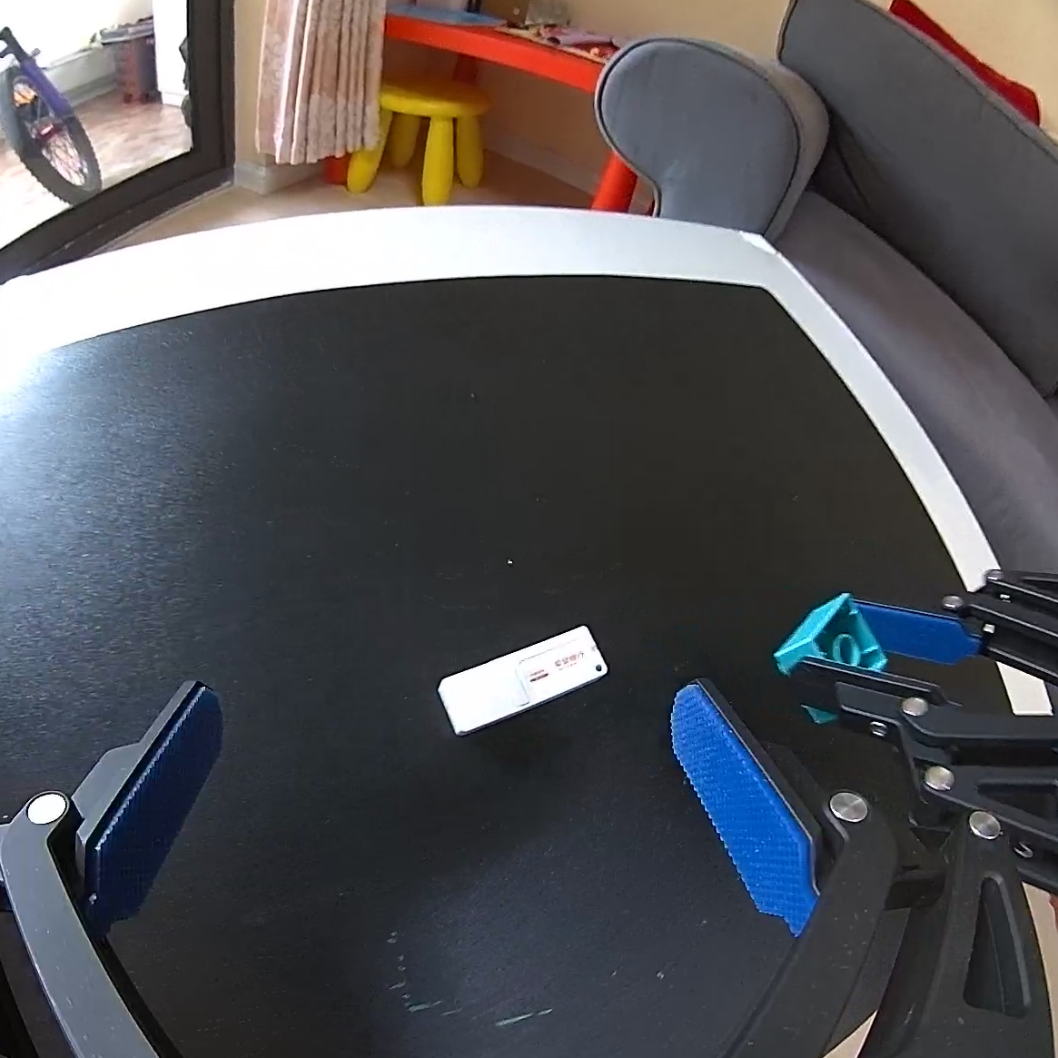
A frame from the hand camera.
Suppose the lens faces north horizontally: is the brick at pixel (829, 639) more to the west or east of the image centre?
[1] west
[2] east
2
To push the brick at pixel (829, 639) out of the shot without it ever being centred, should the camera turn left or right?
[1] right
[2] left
2
